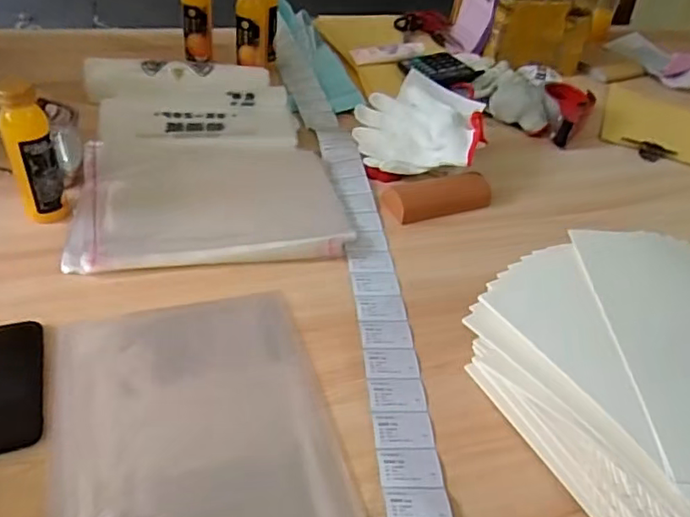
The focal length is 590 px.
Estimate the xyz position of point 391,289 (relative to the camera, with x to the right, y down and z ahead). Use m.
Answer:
(0.058, 0.038, 0.727)

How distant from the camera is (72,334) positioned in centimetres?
60.8

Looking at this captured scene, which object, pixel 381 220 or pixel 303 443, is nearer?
pixel 303 443

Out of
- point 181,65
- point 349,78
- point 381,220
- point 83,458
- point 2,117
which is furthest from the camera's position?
point 349,78

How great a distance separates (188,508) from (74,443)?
11.7cm

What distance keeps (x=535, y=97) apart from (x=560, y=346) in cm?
64.9

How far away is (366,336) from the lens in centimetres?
66.5

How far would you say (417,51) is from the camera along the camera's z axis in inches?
44.60

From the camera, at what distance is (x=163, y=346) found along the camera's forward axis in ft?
2.006

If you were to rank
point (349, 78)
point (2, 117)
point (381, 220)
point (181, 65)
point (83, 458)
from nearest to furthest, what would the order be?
point (83, 458) < point (2, 117) < point (381, 220) < point (181, 65) < point (349, 78)

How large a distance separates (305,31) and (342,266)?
64.7cm

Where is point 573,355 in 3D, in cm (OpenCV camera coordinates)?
(20.2, 8.5, 52.0)

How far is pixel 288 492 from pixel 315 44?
2.941ft

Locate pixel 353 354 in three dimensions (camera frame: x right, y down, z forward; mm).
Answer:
(9, 105, 644)

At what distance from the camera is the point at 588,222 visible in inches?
33.51

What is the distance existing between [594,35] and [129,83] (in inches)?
42.33

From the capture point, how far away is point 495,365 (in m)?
0.574

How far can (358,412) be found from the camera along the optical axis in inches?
23.33

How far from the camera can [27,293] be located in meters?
0.653

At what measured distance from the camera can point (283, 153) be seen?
894 mm

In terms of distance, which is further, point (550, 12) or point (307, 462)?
point (550, 12)

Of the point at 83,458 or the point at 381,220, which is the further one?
the point at 381,220

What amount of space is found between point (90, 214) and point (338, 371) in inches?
14.65
